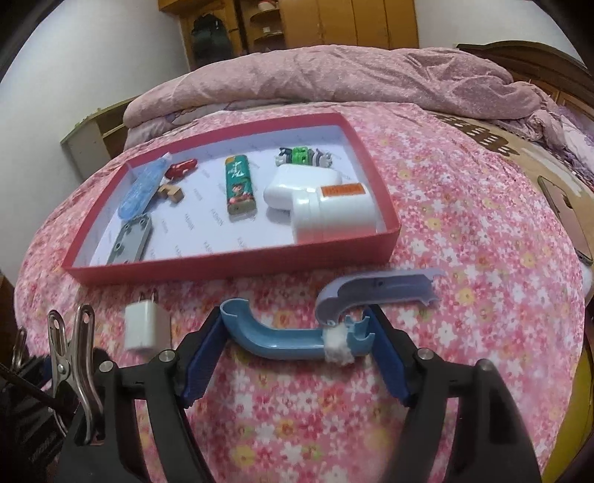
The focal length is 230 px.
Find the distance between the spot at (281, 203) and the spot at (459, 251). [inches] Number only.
5.3

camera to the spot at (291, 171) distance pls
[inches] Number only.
6.5

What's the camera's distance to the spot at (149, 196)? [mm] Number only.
189

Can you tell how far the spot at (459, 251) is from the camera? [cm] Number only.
13.1

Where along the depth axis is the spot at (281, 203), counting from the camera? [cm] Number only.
16.1

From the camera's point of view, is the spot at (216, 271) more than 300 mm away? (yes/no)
No.

